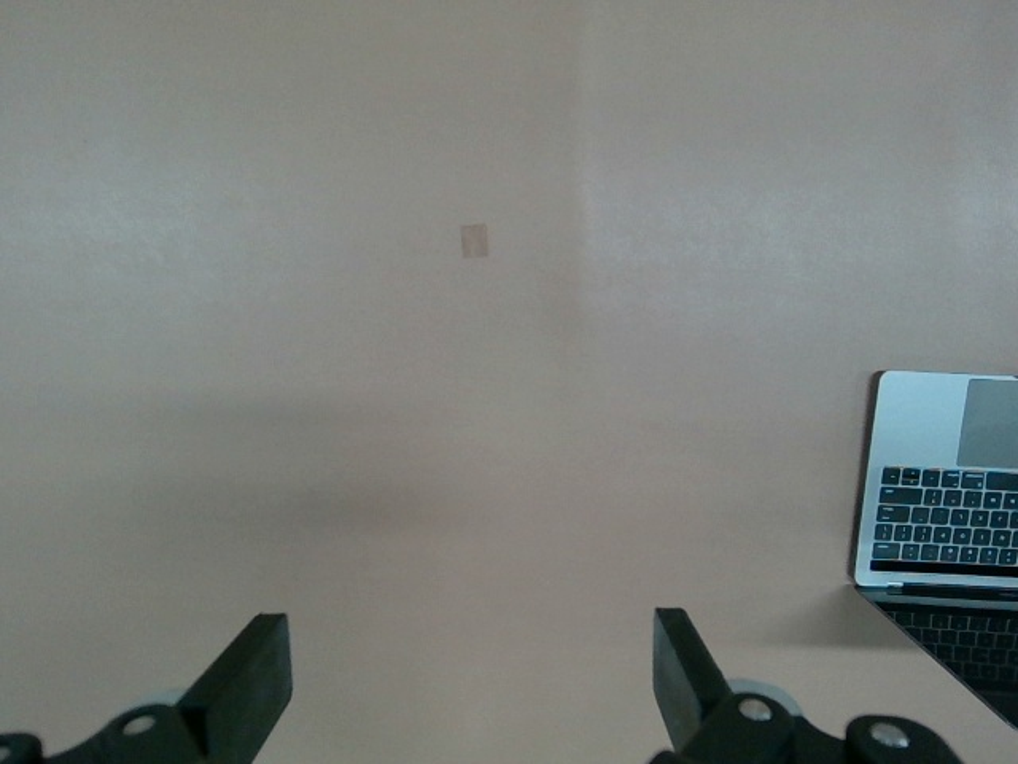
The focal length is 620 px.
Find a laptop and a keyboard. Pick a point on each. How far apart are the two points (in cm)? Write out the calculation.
Laptop: pixel (934, 564), depth ~ 59.0 cm
Keyboard: pixel (945, 521), depth ~ 58.4 cm
Difference in the image plane ~ 4.3 cm
Depth difference = 59.0 - 58.4 = 0.6 cm
Total distance = sqrt(difference in the image plane**2 + depth difference**2) = sqrt(4.3**2 + 0.6**2) = 4.3 cm
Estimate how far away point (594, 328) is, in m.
0.563
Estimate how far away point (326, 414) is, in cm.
57.4
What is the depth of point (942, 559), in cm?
58.9
